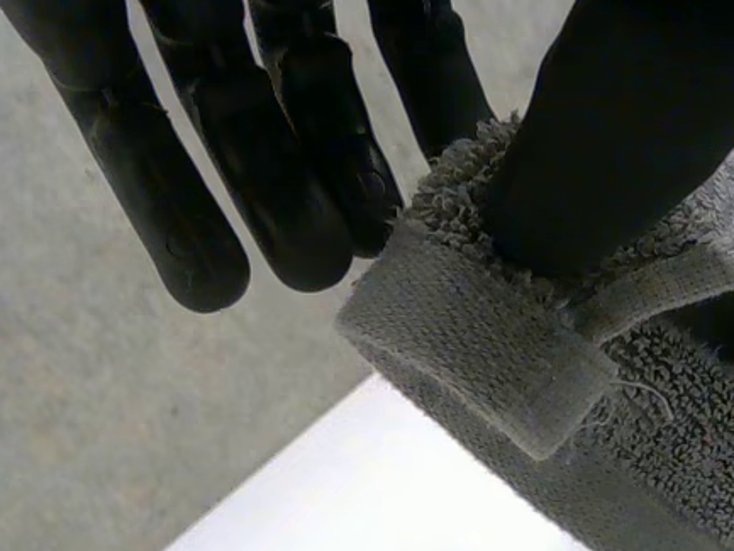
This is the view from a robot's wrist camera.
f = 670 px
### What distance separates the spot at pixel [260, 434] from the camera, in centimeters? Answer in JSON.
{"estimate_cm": 66.7}

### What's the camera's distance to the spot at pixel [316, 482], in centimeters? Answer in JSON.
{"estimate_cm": 56.4}

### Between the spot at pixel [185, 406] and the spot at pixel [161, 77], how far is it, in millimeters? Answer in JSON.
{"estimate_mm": 311}

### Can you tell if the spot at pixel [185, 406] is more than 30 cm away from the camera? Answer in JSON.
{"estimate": true}

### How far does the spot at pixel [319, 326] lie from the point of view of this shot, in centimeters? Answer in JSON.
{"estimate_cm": 68.6}

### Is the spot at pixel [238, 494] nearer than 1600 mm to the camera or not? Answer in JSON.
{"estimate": true}

